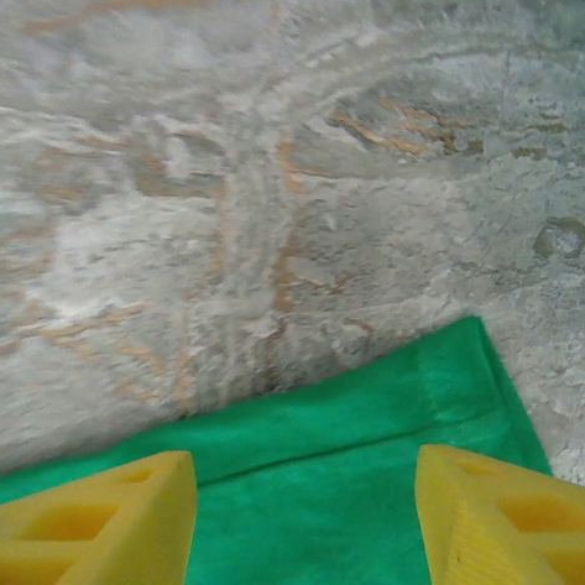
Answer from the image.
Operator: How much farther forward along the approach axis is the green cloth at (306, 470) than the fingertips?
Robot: about 30 mm
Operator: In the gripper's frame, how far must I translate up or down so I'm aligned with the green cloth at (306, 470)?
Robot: down 31 mm
